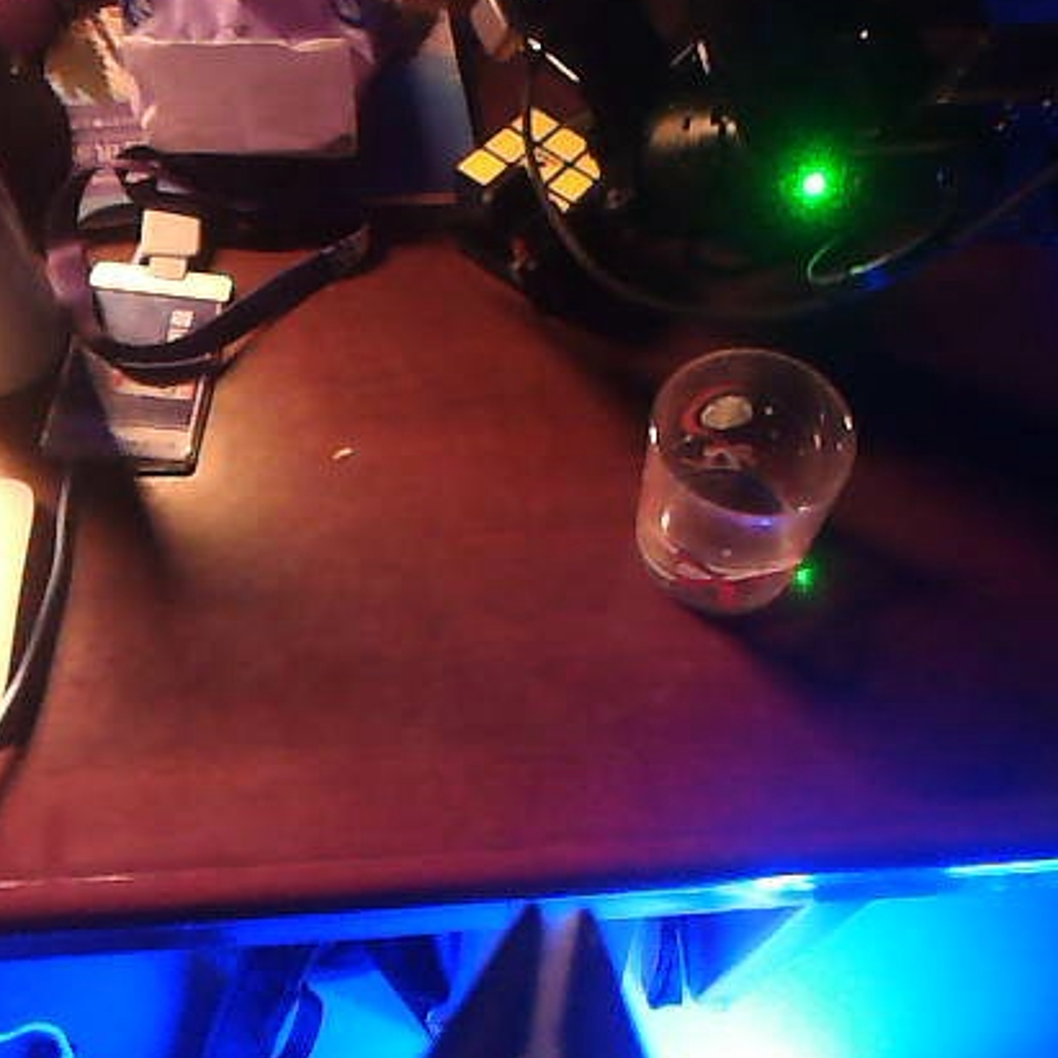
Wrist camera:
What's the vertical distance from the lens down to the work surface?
Approx. 460 millimeters.
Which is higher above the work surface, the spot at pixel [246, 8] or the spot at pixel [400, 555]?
The spot at pixel [246, 8].
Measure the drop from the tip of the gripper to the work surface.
Approx. 358 millimeters.
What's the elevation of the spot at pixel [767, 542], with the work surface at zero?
Approx. 64 millimeters.
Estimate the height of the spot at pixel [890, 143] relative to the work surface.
Approx. 173 millimeters.
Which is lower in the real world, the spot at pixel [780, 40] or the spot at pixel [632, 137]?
The spot at pixel [632, 137].
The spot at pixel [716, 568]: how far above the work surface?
Approx. 45 millimeters.
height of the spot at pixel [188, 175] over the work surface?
Approx. 15 millimeters.
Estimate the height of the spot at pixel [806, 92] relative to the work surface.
Approx. 177 millimeters.
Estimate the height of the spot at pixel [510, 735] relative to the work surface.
Approx. 0 millimeters.
